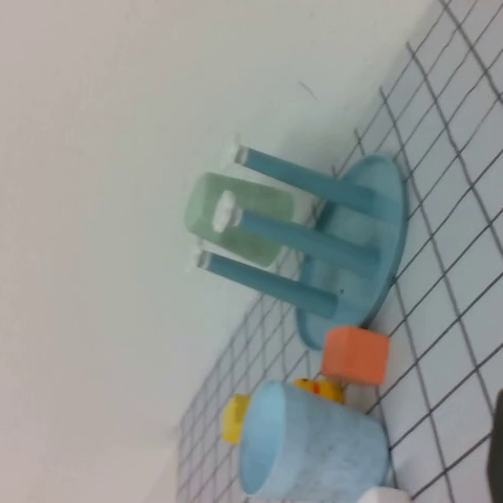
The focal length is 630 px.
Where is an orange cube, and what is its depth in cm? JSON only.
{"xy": [354, 351], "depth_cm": 42.4}
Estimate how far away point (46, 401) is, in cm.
80.5
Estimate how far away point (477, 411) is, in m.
0.339
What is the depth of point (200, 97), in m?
0.560
